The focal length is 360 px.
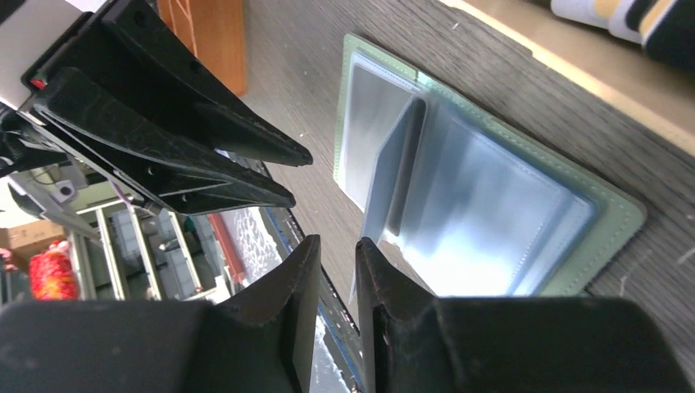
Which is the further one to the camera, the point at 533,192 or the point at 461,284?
the point at 461,284

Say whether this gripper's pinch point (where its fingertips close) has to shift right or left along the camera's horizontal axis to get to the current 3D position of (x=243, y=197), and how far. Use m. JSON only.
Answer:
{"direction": "left", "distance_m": 0.058}

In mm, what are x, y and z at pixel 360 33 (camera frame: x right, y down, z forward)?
(9, -91, 191)

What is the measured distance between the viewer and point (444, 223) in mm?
167

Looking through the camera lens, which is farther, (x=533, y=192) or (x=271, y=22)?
(x=271, y=22)

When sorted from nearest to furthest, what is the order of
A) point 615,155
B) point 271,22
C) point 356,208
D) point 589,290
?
point 615,155 < point 589,290 < point 356,208 < point 271,22

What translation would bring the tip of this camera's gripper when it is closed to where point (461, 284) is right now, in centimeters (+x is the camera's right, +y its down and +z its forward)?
(6.0, 2.2, 2.0)

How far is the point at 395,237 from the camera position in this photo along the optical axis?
0.680 ft

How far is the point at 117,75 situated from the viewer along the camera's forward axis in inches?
6.84

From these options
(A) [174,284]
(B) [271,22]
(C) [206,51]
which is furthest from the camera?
(A) [174,284]

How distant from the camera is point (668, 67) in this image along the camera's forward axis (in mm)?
67

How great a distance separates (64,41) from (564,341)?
0.21 m

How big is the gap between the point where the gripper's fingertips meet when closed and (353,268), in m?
0.15

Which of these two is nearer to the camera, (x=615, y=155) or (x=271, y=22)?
(x=615, y=155)

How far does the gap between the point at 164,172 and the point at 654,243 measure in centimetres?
22.3

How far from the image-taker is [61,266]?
3477 mm

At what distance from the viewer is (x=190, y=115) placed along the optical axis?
0.20 m

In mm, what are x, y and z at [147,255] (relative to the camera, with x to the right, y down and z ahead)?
(-2245, 631, 4048)

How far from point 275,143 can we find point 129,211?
15.892 feet

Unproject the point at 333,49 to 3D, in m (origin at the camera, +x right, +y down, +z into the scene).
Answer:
(-0.006, -0.094, 0.219)

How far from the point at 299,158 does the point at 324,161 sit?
0.07m

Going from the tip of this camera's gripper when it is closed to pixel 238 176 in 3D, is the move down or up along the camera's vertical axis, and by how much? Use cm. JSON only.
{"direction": "up", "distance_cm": 3.1}

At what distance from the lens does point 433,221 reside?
0.565ft

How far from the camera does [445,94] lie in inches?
5.87

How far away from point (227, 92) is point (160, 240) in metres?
4.58

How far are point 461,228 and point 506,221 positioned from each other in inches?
1.00

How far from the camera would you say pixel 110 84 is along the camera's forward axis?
17.2cm
